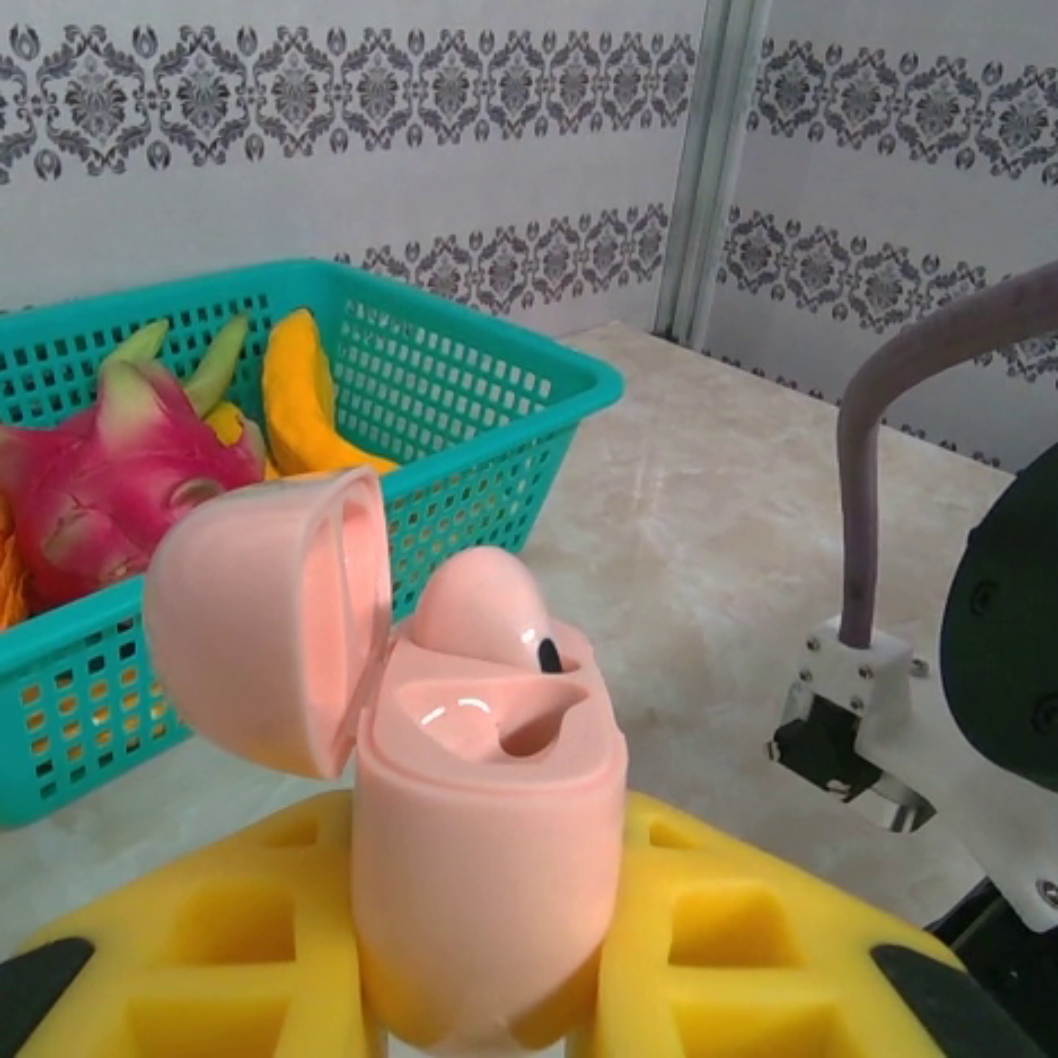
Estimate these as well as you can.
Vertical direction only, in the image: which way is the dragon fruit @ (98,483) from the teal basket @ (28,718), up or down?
up
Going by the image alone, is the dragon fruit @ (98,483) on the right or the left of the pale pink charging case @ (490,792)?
left
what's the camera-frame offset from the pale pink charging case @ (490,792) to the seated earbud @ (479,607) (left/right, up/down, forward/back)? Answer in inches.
left 0.0; up 0.4; forward 1.1
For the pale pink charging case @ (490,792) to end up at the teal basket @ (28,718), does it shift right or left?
left
